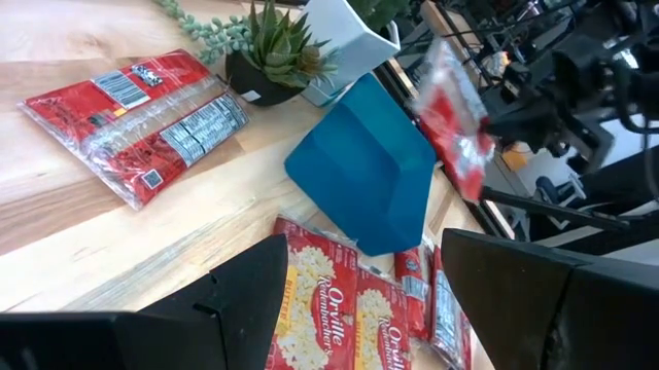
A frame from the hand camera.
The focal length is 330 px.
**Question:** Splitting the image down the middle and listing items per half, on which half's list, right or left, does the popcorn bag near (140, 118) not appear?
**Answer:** right

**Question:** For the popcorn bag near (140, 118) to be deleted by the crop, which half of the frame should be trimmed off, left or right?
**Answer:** left

